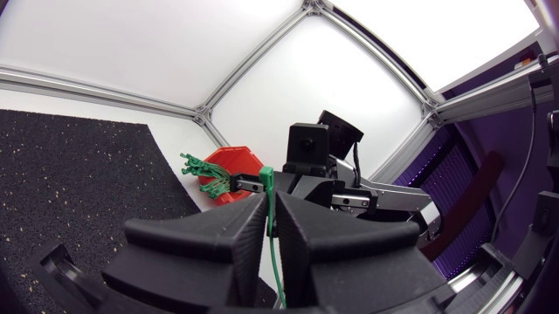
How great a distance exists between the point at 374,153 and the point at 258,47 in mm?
657

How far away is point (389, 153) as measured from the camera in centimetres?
68.0

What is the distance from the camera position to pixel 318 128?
212mm

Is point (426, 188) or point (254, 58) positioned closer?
point (254, 58)

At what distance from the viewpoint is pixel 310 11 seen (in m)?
0.744

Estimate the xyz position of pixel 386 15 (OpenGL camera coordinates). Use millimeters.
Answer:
(385, 424, -478)

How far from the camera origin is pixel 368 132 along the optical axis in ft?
2.315

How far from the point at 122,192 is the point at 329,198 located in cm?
35.9

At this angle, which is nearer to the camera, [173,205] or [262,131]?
[173,205]

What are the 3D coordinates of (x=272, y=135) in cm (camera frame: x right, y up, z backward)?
(0.7, 2.7, -80.8)

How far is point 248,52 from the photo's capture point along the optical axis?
2.641 ft

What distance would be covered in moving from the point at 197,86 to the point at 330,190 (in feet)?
2.387

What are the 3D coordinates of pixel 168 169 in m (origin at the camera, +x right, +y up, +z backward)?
(-0.265, -0.071, -0.458)

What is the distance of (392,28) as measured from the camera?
50.7cm

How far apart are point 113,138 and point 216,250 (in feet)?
1.578

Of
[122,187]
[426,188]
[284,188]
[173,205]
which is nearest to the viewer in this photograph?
[284,188]

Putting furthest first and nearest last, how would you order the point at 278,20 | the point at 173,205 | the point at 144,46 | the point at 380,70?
the point at 278,20 > the point at 380,70 > the point at 144,46 > the point at 173,205

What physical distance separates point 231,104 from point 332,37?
1.756 feet

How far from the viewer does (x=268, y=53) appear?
0.819m

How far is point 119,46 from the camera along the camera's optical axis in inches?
14.24

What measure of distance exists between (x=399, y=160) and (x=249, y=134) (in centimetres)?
62.1

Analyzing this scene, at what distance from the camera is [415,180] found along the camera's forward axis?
82.27 inches
